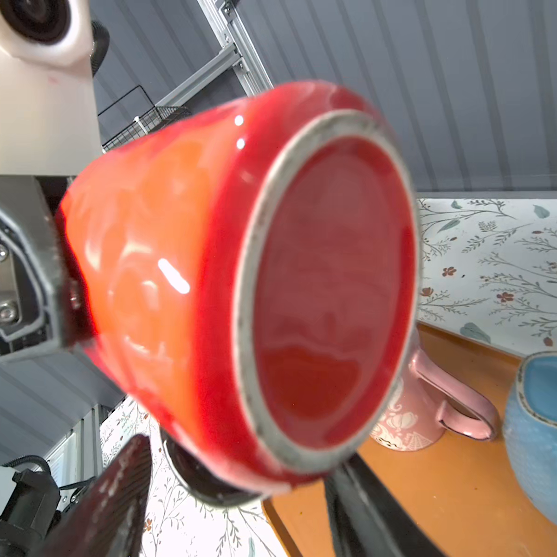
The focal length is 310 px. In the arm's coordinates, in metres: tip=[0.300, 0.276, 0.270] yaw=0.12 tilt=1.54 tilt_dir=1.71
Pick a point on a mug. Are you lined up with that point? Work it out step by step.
Mug: at (194, 289)
Where the gripper would land if lowered vertically: (234, 449)
Offset right in the image ≈ 0.030 m, after correcting for the viewing angle (in raw pixels, the point is left of the landing spot)
Offset up in the image ≈ -0.019 m, after correcting for the viewing angle (in raw pixels, the point is above the landing spot)
Image right, in the arm's axes = (cos(yaw), sin(yaw)) = (cos(0.12), sin(0.12)) = (0.993, 0.120)
Image up, in the arm's axes = (-sin(yaw), cos(yaw)) = (-0.120, 0.993)
Move = offset right × image right + offset up × image up = 0.030 × (0.993, 0.120) + (-0.019) × (-0.120, 0.993) = (0.032, -0.015) m
Goal = tip + move = (0.300, 0.276) + (0.032, -0.015) = (0.332, 0.261) m
Length of the move = √(0.032² + (-0.015)²) = 0.035 m
Lined up (within 0.02 m)? 0.035 ≥ 0.02, so no
